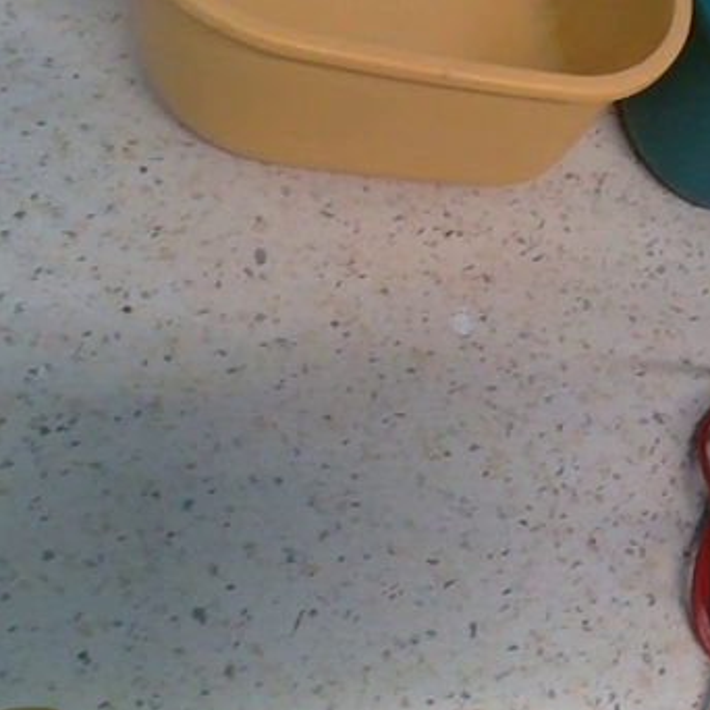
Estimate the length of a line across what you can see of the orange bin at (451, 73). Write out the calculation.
Real span ≈ 14.1 cm
Opposite edges: (148, 74), (661, 74)
Span in the image = 661 − 148 = 513 px
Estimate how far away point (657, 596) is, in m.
0.248
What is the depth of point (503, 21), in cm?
29.4
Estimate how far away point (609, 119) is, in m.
0.302
